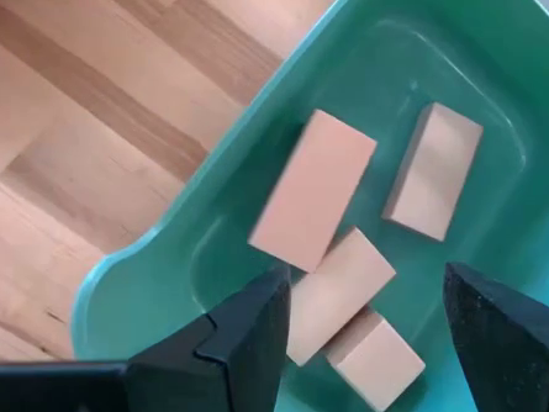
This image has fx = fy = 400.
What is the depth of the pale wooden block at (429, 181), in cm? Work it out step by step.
Actual size ≈ 6.1 cm
Edge pixels: (412, 229), (455, 112)
Apparent size = √((455 − 412)² + (229 − 112)²) = 125 px
Depth = focal length × actual size ÷ apparent size = 400 × 6.1 ÷ 125 = 19.5 cm
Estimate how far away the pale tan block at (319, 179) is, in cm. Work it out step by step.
Actual size ≈ 6.1 cm
Edge pixels: (280, 258), (347, 124)
Apparent size = √((347 − 280)² + (258 − 124)²) = 150 px
Depth = focal length × actual size ÷ apparent size = 400 × 6.1 ÷ 150 = 16.3 cm
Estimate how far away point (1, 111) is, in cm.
16.1
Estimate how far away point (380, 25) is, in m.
0.192
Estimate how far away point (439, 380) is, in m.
0.190
